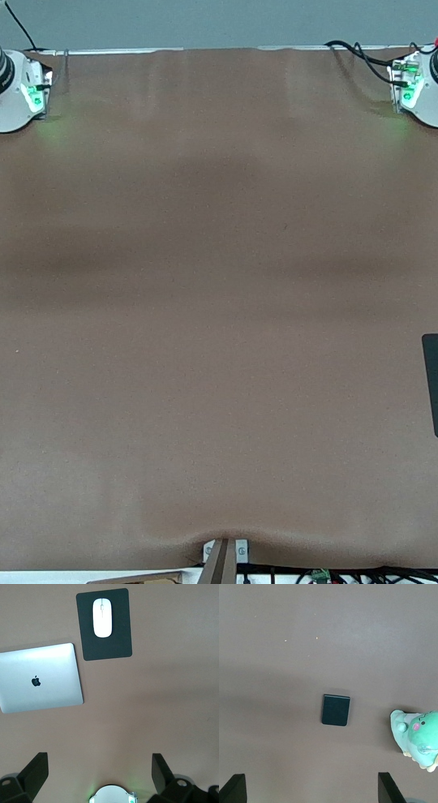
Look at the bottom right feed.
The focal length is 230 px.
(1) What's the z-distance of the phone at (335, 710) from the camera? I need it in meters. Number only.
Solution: 0.620
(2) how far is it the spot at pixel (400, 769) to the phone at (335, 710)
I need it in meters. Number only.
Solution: 0.266
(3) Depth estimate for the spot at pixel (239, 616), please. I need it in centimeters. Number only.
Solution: 58.1
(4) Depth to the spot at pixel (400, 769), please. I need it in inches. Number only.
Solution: 26.1
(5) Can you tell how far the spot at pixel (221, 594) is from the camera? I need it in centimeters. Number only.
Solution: 57.1
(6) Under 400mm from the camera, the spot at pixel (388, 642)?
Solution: no
